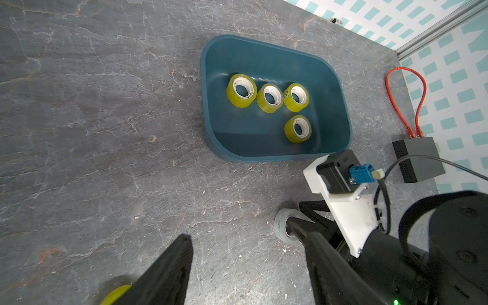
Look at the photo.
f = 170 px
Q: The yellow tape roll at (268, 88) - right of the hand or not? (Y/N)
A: Y
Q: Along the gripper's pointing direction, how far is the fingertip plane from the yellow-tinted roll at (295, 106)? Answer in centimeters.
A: 25.6 centimeters
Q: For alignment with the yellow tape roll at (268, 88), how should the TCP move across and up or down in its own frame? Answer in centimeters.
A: right: 4.1 centimeters and up: 4.0 centimeters
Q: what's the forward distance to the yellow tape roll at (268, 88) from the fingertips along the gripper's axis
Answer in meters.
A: 0.254 meters
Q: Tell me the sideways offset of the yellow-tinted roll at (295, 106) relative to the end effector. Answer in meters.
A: right: 0.094 meters
